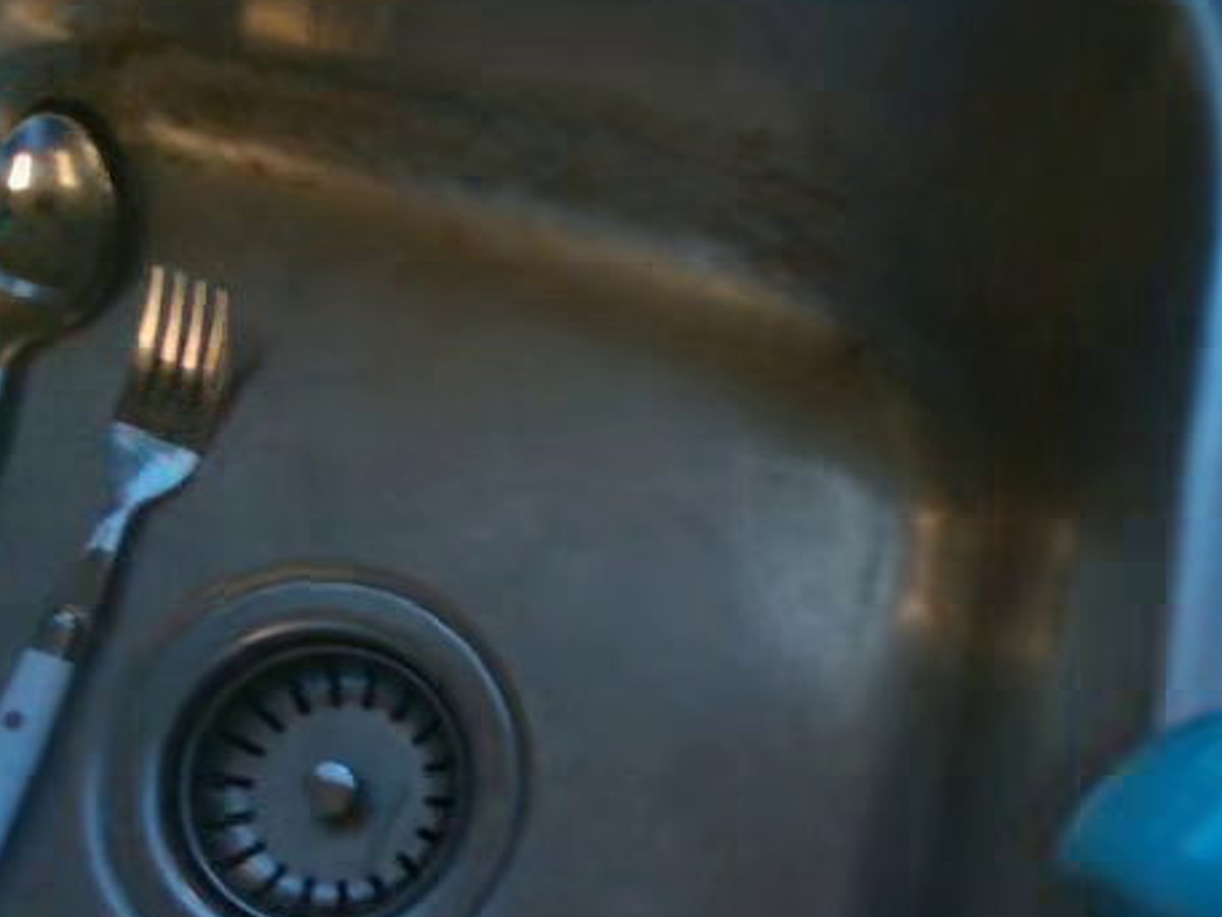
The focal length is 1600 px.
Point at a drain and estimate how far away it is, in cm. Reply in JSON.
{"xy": [324, 755], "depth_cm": 44.7}
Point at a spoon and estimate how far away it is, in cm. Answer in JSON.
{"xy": [46, 199], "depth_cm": 46.1}
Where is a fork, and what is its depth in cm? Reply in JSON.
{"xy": [177, 386], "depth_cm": 46.2}
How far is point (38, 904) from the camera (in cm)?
43.1
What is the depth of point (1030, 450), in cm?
42.0
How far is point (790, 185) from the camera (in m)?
0.433
